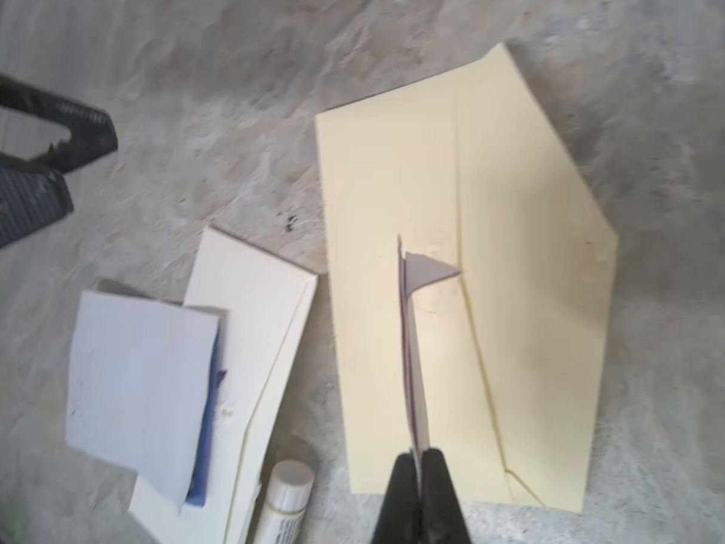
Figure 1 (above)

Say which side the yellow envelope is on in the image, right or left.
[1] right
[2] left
[1]
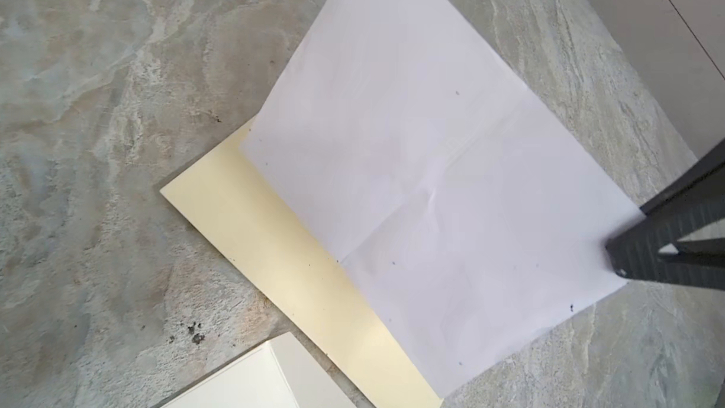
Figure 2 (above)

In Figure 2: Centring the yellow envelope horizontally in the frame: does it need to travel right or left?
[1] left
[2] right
[2]
